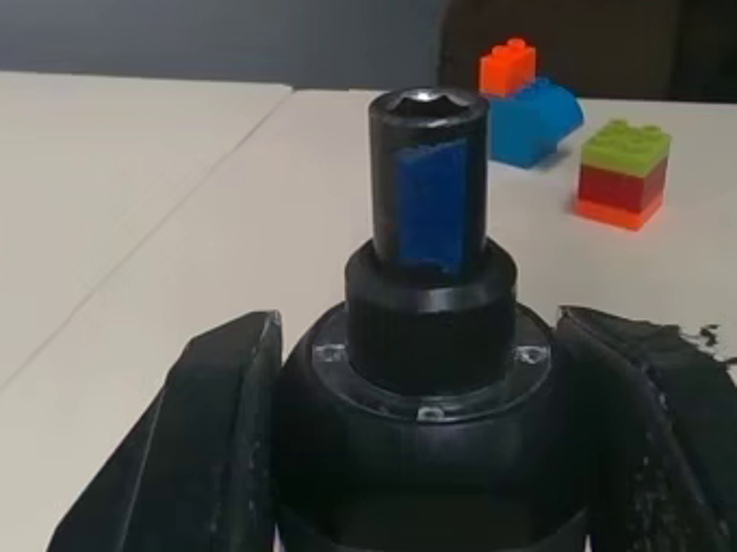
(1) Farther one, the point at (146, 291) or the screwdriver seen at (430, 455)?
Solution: The point at (146, 291)
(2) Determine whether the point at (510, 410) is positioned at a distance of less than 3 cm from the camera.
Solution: No
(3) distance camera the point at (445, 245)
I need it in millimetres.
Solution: 77 mm
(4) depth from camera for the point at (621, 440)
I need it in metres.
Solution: 0.079 m
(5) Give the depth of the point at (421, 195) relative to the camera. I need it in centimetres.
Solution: 7.5 cm
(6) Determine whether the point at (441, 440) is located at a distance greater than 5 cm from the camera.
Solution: Yes
